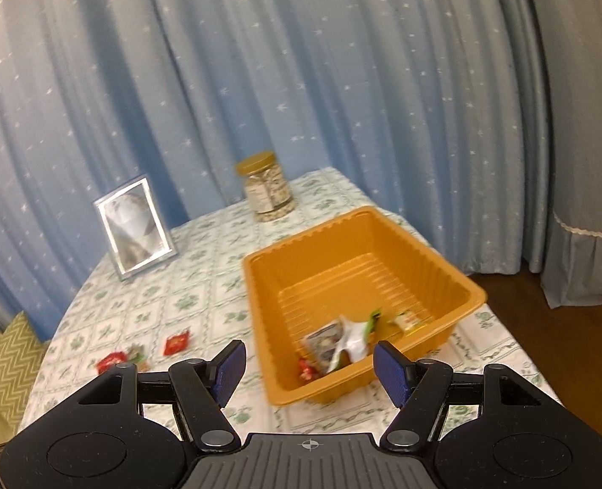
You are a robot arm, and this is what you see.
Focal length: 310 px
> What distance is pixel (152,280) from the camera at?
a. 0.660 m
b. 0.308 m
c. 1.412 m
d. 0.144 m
a. 0.660 m
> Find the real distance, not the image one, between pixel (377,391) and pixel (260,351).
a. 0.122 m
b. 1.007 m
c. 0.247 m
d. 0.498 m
a. 0.122 m
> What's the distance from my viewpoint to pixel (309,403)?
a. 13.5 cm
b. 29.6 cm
b. 29.6 cm
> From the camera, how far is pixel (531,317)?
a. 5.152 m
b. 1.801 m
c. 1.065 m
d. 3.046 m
c. 1.065 m
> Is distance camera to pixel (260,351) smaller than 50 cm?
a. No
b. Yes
b. Yes
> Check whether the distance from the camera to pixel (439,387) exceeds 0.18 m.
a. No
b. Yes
a. No
